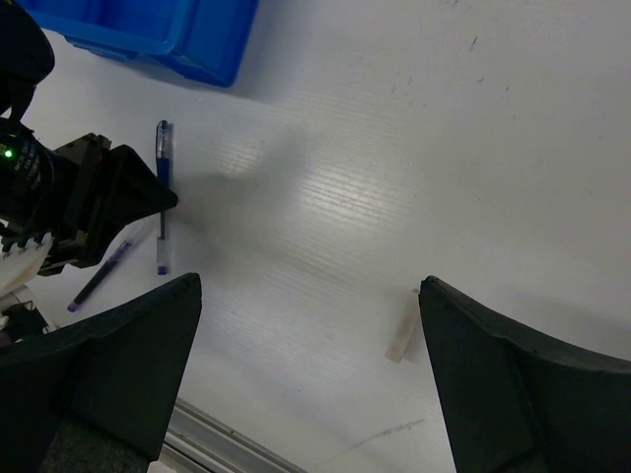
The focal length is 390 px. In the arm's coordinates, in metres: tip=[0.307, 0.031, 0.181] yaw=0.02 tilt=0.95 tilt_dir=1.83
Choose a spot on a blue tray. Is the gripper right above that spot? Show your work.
Blue tray: pixel (193, 36)
Spot straight below the gripper: (387, 266)
Gap right in the image ≈ -0.133 m
Gap up in the image ≈ 0.174 m
Image right, in the arm's axes = (cos(yaw), sin(yaw)) = (cos(0.02), sin(0.02)) = (1.000, 0.020)
Image up, in the arm's axes = (-sin(yaw), cos(yaw)) = (-0.020, 1.000)
Move = gap right × image right + gap up × image up = -0.133 × (1.000, 0.020) + 0.174 × (-0.020, 1.000) = (-0.136, 0.171) m
New position = tip + move = (0.307, 0.031) + (-0.136, 0.171) = (0.171, 0.202) m
Length of the move = √((-0.136)² + 0.171²) = 0.218 m
Lined up (within 0.02 m)? 0.218 ≥ 0.02, so no
